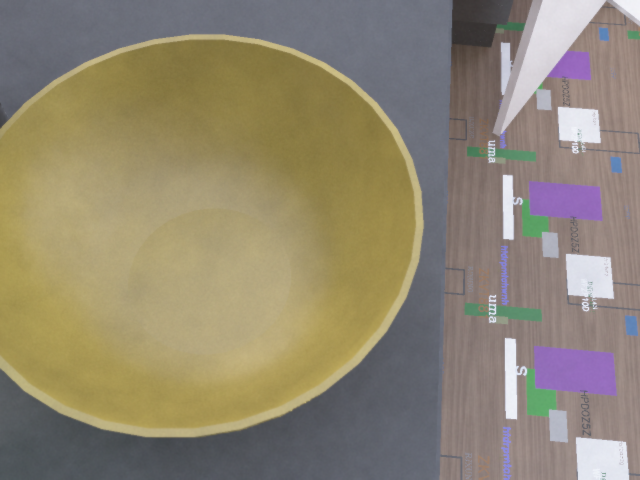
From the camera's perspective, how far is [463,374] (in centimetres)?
122.0

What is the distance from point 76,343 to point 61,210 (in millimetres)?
65

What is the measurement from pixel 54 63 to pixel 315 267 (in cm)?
19.6

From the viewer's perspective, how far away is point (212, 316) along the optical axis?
14.77 inches

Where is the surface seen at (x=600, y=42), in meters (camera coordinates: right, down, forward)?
(0.529, -0.372, 1.539)

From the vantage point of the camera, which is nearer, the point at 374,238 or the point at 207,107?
the point at 374,238

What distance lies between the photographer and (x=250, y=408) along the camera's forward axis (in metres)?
0.324

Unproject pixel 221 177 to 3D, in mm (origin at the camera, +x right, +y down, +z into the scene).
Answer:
(-49, -31, 406)

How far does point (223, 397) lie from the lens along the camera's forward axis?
0.342 meters

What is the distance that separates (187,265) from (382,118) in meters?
0.116

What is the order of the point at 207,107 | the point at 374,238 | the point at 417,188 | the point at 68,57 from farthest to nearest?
1. the point at 68,57
2. the point at 207,107
3. the point at 374,238
4. the point at 417,188

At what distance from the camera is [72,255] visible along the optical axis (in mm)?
377

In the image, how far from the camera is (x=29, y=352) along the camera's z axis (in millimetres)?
324

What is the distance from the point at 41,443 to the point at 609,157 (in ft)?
4.100

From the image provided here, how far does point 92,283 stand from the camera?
1.239ft

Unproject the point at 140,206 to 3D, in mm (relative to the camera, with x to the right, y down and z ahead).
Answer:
(-88, -16, 400)

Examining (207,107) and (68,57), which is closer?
(207,107)

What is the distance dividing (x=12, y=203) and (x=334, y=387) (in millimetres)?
162

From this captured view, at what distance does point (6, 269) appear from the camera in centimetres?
34.4

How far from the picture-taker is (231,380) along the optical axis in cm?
35.4

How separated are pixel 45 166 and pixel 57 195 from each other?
0.048 ft

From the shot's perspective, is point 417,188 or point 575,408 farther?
point 575,408

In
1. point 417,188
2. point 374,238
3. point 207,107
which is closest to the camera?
point 417,188
